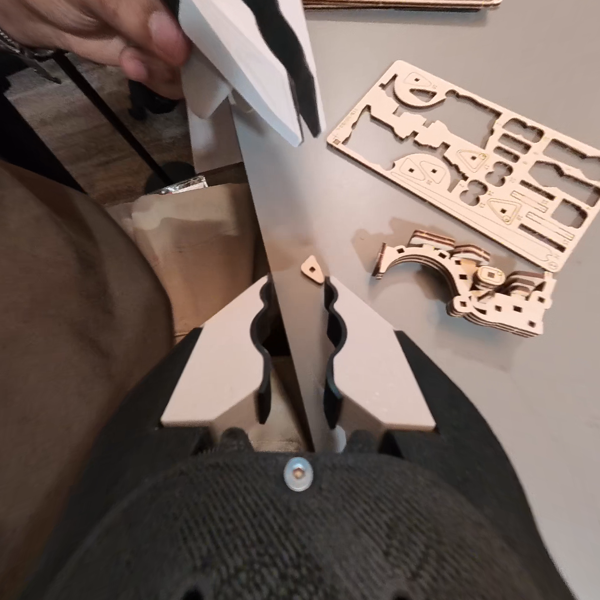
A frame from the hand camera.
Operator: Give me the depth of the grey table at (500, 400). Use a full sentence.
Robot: Relative to the camera, the grey table at (500, 400) sits at a depth of 0.134 meters.
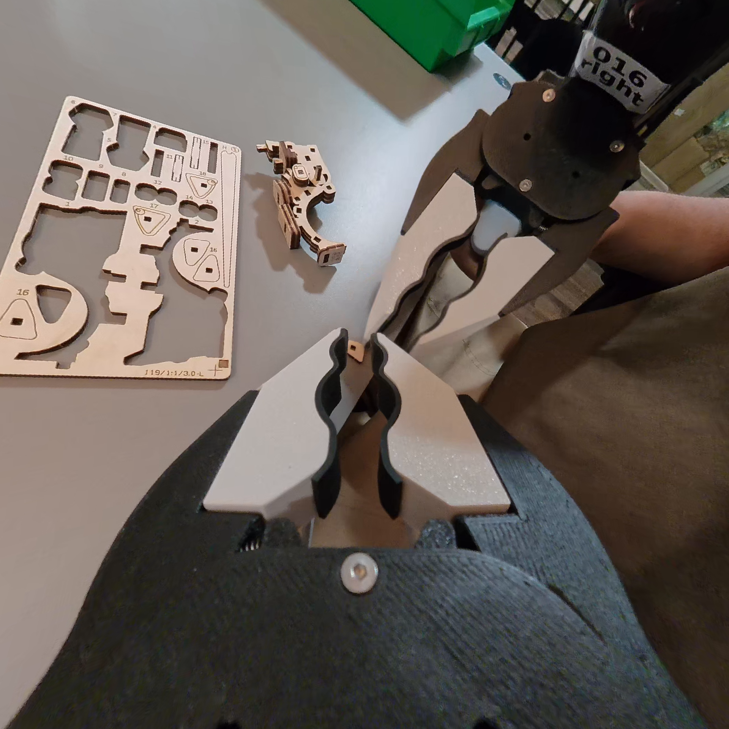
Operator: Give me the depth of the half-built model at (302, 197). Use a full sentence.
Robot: Relative to the camera, the half-built model at (302, 197) sits at a depth of 0.195 meters.
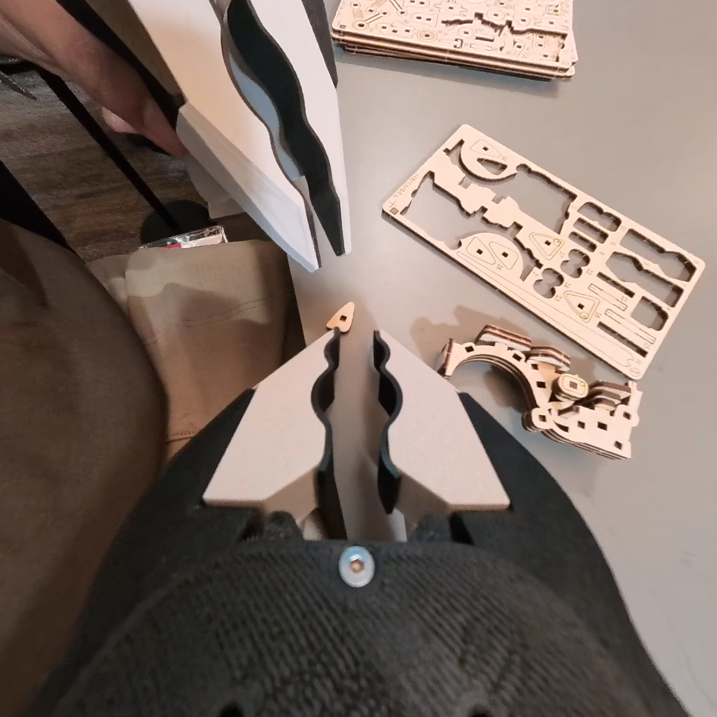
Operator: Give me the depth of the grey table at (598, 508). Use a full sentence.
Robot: Relative to the camera, the grey table at (598, 508) sits at a depth of 0.138 meters.
